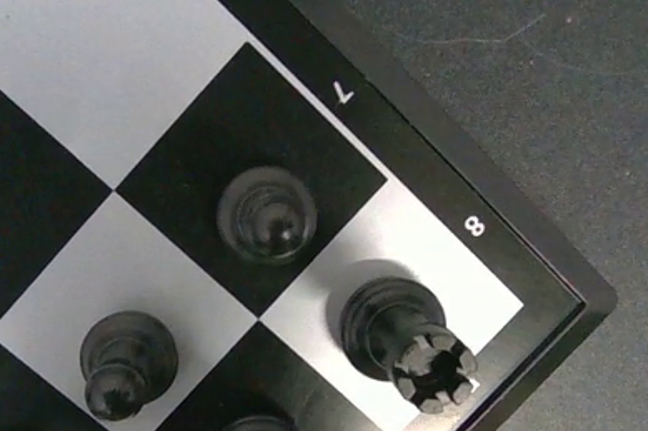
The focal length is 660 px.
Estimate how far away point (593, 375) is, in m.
0.134
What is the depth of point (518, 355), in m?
0.115
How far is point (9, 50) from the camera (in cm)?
9.9
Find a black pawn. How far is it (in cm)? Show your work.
Pixel: (127, 350)
Endpoints: (81, 371), (177, 358)
Size in pixels = sqrt((177 - 81)^2 + (371 - 358)^2) = 97 px
Physical size: about 1.5 cm
Distance = focal length * physical size / size in pixels = 660 * 1.5 / 97 = 10.2 cm
